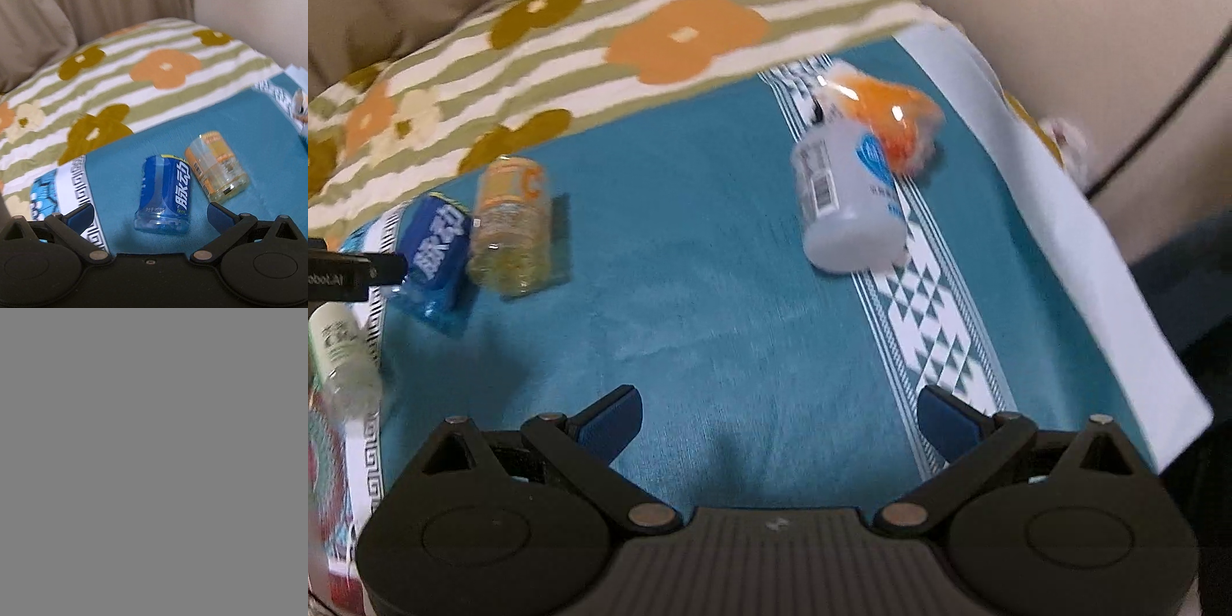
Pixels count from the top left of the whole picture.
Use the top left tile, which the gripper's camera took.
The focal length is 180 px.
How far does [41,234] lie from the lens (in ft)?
0.260

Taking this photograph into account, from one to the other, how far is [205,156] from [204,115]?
0.123 m

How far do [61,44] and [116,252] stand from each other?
1.152m

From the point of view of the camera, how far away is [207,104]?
0.543 m

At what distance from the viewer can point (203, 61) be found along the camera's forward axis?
2.128ft

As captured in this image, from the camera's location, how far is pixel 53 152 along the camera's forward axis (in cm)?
54.3

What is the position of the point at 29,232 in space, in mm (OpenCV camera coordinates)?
(-62, 38, 66)

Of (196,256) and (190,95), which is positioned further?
(190,95)

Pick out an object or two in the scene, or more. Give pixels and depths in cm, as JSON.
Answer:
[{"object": "blue cup", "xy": [165, 195], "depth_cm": 17.9}, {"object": "yellow-orange cup", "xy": [218, 169], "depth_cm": 18.8}, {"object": "flowered striped blanket", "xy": [107, 78], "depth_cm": 66.9}, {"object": "teal cloth", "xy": [261, 132], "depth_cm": 26.6}]

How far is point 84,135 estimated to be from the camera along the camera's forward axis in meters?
0.555

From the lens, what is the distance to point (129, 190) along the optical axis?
250 millimetres

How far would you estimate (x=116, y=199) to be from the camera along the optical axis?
246 mm

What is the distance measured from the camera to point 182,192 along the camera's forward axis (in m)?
0.190

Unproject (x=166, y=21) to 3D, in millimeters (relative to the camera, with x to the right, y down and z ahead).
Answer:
(88, -869, 921)

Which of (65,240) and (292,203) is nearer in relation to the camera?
(65,240)

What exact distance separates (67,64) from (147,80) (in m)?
0.489

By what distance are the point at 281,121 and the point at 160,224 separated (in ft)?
0.964
